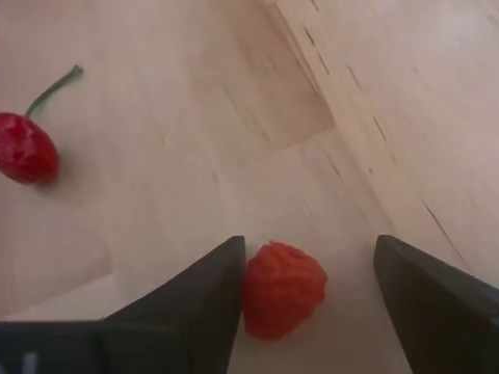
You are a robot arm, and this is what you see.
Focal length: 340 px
Reading across the image the way English is read, which one comes later, the stemmed red cherry at 16,147 or the red berry? -> the red berry
Seen from the camera, would moving leftward make the gripper's sideways miss of the stemmed red cherry at 16,147 worse? -> no
